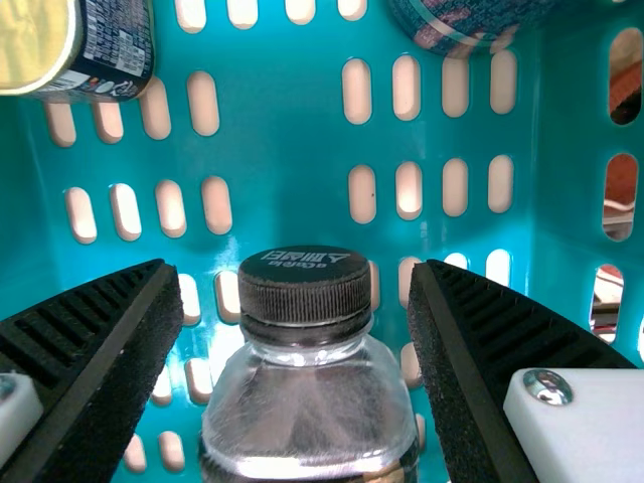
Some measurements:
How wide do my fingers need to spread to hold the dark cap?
Around 3.7 centimetres across.
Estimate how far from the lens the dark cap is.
That's 10.1 centimetres.
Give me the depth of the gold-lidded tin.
I'd say 9.2 centimetres.
